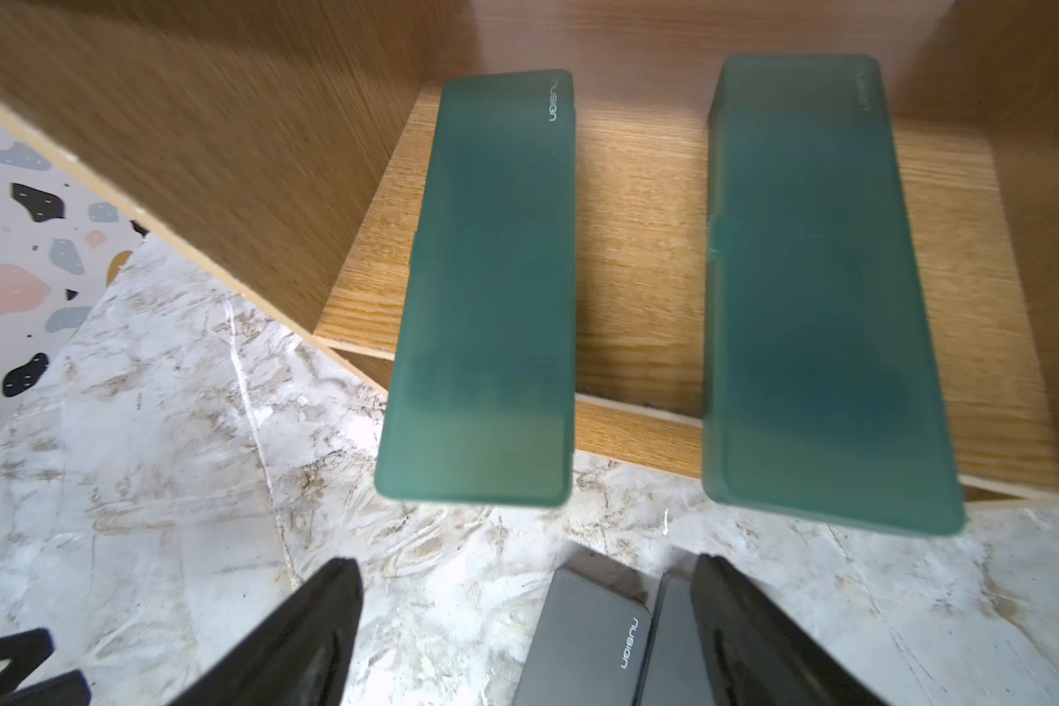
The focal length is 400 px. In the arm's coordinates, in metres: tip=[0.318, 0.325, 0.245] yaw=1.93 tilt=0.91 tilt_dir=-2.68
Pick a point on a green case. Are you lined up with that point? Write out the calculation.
Green case: pixel (479, 408)
Going straight down, the gripper lands at: (571, 559)
Gap right in the image ≈ -0.023 m
Gap up in the image ≈ 0.049 m
Image right, in the arm's axes = (cos(yaw), sin(yaw)) = (cos(1.93), sin(1.93)) = (-0.352, 0.936)
Image up, in the arm's axes = (-sin(yaw), cos(yaw)) = (-0.936, -0.352)
Move = gap right * image right + gap up * image up = -0.023 * (-0.352, 0.936) + 0.049 * (-0.936, -0.352) = (-0.038, -0.039) m
New position = tip + move = (0.318, 0.325) + (-0.038, -0.039) = (0.280, 0.286) m
Distance to move = sqrt((-0.038)^2 + (-0.039)^2) = 0.054 m
Lined up (within 0.02 m)? 0.054 >= 0.02, so no
